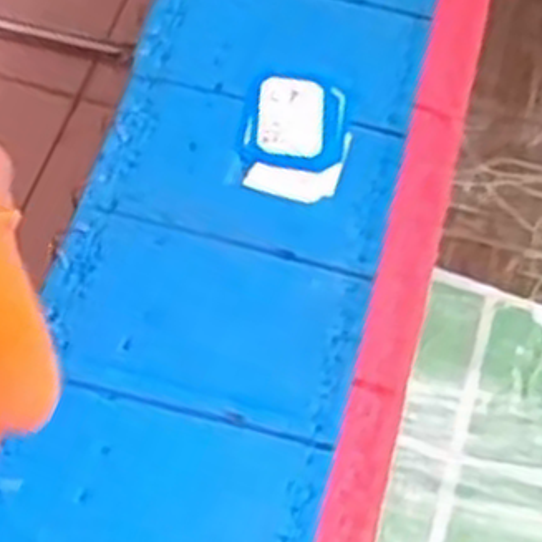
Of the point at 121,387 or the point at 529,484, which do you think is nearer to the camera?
the point at 121,387

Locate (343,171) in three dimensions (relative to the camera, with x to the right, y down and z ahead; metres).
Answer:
(0.017, -0.024, 0.293)

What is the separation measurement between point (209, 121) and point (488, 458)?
104 millimetres

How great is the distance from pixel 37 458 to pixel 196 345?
0.142ft

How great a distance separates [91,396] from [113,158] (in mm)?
66

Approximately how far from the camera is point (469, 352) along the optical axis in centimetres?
30.0

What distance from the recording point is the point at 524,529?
0.27 meters

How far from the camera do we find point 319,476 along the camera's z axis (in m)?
0.25

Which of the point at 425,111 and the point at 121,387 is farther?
the point at 425,111

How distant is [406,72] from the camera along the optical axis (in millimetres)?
315

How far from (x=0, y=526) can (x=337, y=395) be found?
76mm

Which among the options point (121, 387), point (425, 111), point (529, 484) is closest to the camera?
point (121, 387)

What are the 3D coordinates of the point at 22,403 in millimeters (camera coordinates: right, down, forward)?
(-45, 24, 217)

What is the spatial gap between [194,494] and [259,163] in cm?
8.7

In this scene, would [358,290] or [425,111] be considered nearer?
[358,290]

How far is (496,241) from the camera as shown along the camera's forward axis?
322 mm

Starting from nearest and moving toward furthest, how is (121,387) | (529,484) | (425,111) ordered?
(121,387), (529,484), (425,111)

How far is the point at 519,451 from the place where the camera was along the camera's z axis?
283 mm

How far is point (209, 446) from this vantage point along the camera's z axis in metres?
0.25

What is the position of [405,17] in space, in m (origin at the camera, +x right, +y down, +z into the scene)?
(0.036, -0.068, 0.328)

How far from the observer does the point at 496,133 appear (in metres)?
0.34

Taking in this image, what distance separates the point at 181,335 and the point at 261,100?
0.239 ft

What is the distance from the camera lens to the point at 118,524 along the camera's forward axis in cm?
23.5
